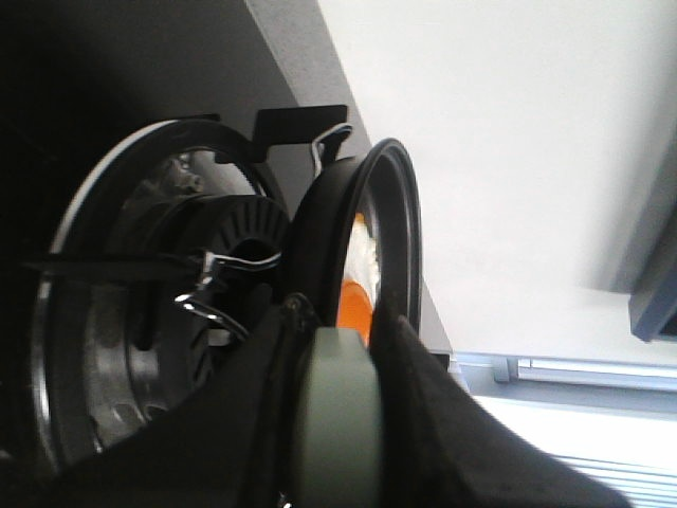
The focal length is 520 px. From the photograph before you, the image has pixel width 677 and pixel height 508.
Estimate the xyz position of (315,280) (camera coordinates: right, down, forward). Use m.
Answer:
(-0.007, 0.016, 0.164)

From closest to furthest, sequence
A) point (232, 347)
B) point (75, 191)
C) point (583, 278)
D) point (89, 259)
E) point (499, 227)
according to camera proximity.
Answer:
point (89, 259) → point (75, 191) → point (232, 347) → point (499, 227) → point (583, 278)

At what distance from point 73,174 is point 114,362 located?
0.227 feet

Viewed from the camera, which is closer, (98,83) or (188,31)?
(98,83)

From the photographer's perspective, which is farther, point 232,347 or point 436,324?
point 436,324

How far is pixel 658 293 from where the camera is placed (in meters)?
0.639

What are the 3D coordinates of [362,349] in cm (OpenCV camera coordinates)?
(0.5, 2.4, 10.5)

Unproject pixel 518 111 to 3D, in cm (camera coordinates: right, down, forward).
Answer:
(16.1, -10.6, 46.7)

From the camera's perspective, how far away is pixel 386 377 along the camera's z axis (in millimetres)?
105

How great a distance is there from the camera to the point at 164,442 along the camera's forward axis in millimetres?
65

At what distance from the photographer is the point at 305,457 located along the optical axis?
86 mm

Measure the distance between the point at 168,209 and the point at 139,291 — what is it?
0.039 meters

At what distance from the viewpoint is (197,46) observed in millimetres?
265

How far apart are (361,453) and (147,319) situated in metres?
0.126

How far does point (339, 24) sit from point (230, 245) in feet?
0.876

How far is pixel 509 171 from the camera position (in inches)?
21.74

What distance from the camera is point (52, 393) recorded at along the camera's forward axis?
0.537 feet

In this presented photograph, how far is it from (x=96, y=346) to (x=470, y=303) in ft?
2.674

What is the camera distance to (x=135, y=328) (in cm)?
19.1

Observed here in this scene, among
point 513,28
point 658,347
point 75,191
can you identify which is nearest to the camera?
point 75,191

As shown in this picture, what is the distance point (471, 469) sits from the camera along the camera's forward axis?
0.207 ft

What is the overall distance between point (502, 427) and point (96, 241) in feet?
0.489

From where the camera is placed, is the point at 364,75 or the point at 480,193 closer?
the point at 364,75
